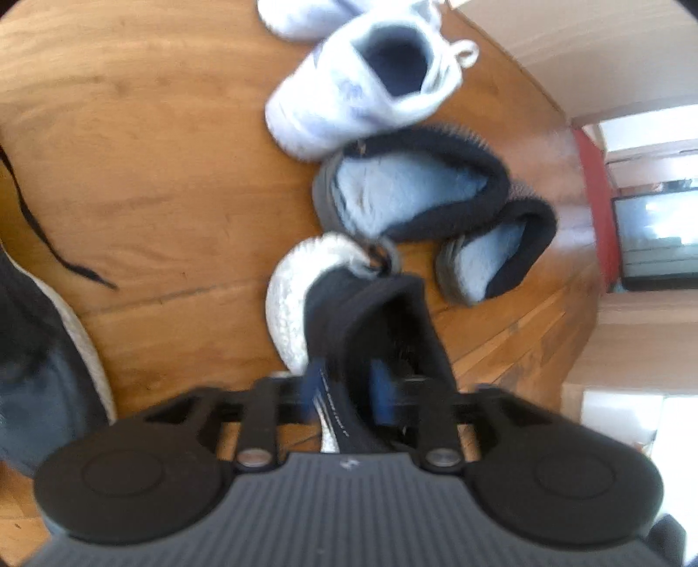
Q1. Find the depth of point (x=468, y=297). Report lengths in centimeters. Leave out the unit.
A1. 33.6

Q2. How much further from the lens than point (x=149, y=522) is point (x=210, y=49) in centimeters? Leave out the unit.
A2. 17.8

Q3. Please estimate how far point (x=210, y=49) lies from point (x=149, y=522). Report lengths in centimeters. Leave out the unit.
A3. 32.1

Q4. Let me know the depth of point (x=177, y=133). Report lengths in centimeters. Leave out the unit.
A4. 20.1

